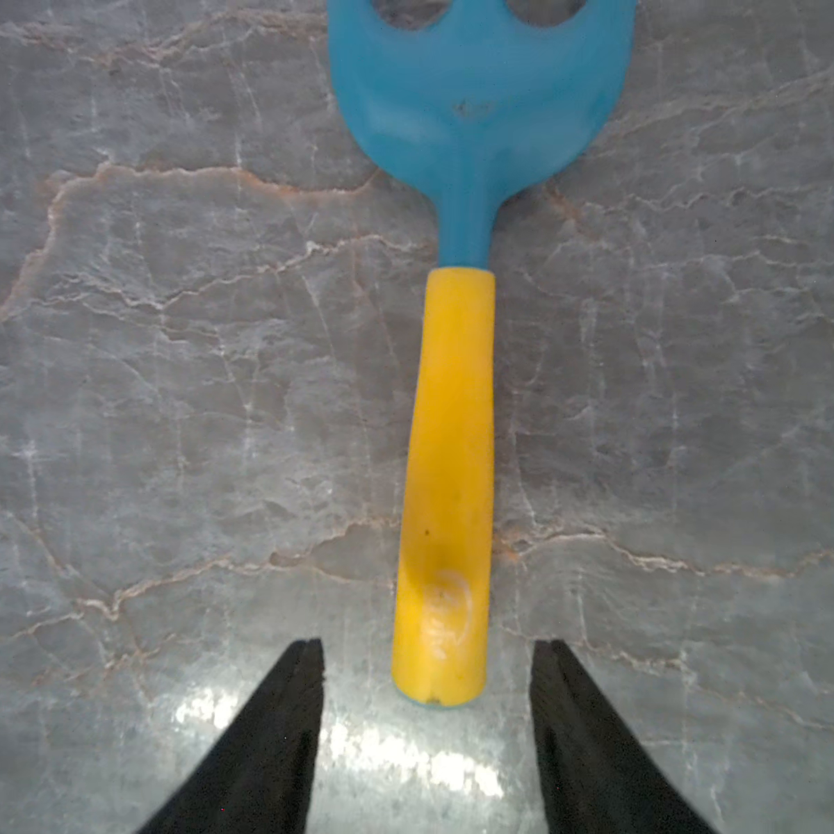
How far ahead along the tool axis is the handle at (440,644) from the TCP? 0.014 m
